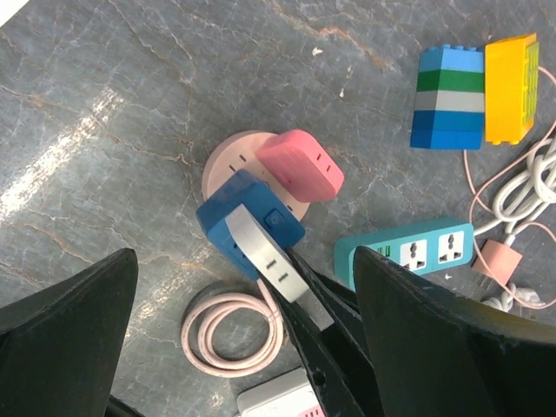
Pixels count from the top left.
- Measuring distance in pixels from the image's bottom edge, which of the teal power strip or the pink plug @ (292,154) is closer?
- The teal power strip
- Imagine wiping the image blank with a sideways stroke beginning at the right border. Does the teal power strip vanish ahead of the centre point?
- Yes
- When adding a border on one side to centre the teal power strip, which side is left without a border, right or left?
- Left
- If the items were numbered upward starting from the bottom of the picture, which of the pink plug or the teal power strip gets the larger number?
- The pink plug
